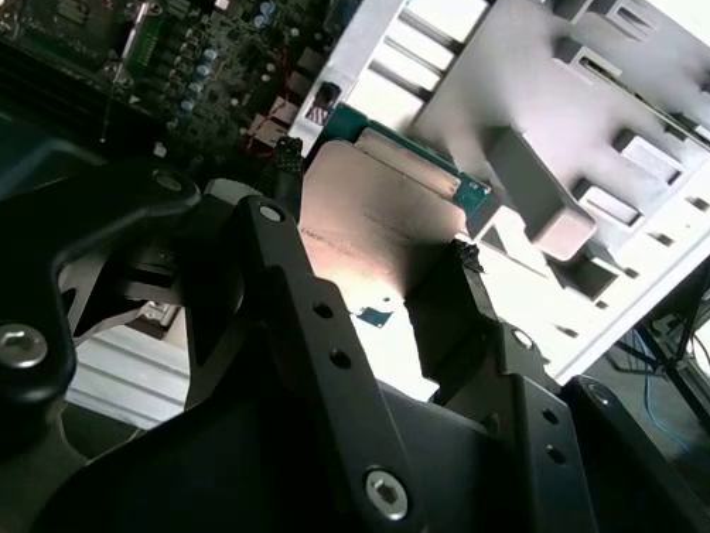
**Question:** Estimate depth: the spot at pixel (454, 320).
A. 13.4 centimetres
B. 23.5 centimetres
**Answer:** A

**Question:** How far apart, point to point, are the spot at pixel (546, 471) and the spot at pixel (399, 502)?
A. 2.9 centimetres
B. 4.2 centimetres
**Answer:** A

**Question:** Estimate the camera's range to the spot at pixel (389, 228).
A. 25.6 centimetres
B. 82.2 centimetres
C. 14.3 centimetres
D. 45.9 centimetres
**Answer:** C

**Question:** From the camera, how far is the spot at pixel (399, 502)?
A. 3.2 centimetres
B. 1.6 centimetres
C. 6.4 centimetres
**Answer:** C

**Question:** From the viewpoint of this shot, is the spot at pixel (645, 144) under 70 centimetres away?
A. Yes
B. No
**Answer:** A

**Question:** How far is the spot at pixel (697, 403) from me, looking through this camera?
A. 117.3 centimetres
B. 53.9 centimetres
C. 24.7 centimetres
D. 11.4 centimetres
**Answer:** A

